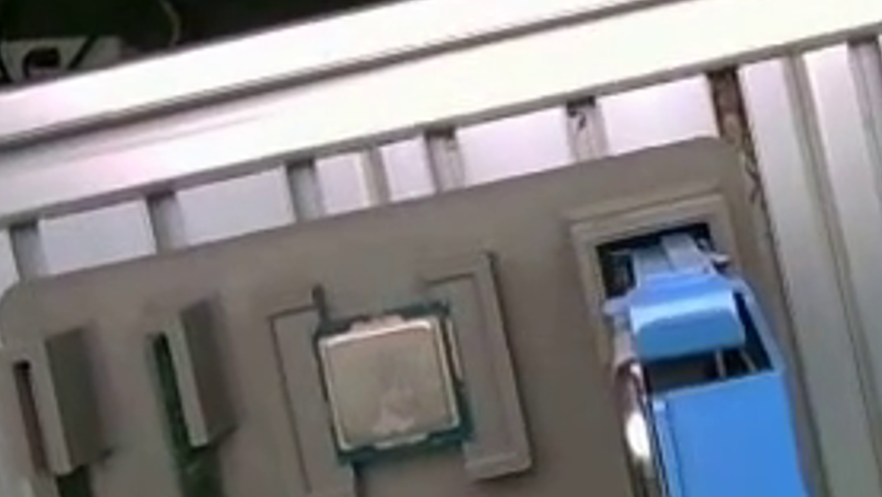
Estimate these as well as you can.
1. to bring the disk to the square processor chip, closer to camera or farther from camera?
farther
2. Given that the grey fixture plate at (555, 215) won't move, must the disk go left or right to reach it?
left
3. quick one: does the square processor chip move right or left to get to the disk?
right
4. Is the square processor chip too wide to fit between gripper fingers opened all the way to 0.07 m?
no
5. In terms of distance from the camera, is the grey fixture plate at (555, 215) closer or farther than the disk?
farther
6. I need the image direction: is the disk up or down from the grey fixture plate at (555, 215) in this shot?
down
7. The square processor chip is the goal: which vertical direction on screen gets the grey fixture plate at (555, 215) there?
down
